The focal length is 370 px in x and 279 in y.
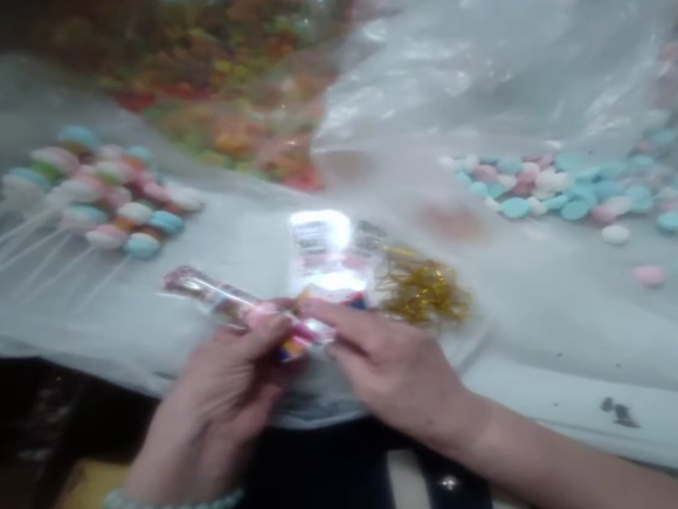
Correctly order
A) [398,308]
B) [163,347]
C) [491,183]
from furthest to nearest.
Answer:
[491,183] → [398,308] → [163,347]

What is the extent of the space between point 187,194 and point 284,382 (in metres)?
0.267

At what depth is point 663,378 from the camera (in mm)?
294

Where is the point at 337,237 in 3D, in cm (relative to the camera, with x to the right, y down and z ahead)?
(0.0, -2.2, 36.8)

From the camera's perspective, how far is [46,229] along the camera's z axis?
0.352 metres

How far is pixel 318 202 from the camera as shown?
0.388m

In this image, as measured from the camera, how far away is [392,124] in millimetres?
193

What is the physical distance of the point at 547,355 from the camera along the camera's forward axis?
31.3 centimetres

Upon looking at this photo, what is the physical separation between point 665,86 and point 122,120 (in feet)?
1.829

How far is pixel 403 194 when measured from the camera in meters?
0.379

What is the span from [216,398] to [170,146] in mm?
342

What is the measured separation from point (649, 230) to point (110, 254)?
550 millimetres

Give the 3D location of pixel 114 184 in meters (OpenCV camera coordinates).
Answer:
(-0.204, -0.085, 0.368)

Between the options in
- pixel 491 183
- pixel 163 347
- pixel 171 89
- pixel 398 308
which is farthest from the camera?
pixel 171 89

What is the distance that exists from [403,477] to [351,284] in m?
0.197

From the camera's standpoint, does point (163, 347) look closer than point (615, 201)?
Yes

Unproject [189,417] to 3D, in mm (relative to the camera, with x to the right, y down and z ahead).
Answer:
(-87, 127, 224)

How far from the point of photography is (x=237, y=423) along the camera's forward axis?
23.6cm

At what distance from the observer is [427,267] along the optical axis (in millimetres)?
331

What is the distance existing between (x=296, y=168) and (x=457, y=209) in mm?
177

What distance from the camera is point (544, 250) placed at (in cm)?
35.0

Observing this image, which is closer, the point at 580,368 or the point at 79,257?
the point at 580,368
